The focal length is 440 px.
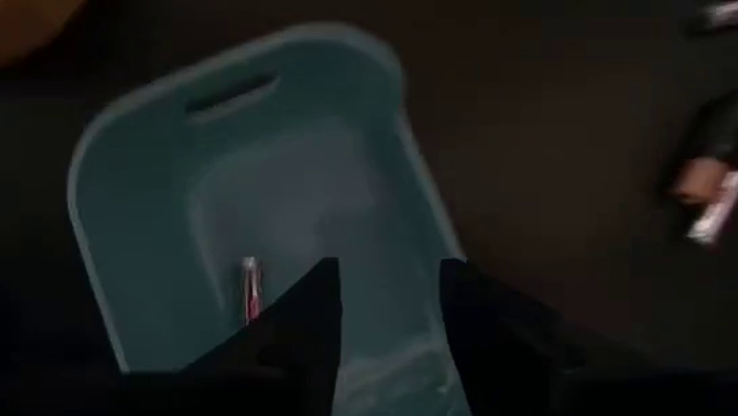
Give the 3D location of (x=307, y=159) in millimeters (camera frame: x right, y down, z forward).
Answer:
(-26, -20, 182)

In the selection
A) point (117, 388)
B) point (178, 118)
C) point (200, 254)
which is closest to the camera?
point (117, 388)

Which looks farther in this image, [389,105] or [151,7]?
[151,7]

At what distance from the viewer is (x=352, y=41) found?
12.7 centimetres

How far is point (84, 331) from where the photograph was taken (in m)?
0.181

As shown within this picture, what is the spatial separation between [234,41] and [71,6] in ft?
0.233

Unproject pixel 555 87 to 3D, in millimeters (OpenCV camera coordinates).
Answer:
(79, -51, 190)

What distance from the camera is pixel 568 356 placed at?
0.203 ft

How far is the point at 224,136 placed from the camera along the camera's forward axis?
16.8 centimetres

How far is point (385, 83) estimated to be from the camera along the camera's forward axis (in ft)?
0.461

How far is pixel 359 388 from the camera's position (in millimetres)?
178

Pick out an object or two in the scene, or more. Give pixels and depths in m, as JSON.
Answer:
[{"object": "teal bin", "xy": [144, 157], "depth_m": 0.148}]

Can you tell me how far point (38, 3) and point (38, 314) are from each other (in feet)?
0.423

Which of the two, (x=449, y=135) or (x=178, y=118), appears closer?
(x=178, y=118)

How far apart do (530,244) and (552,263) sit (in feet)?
0.039

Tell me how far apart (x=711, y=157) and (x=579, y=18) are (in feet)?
0.253

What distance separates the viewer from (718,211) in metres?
0.178

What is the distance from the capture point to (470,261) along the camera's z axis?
0.607 ft
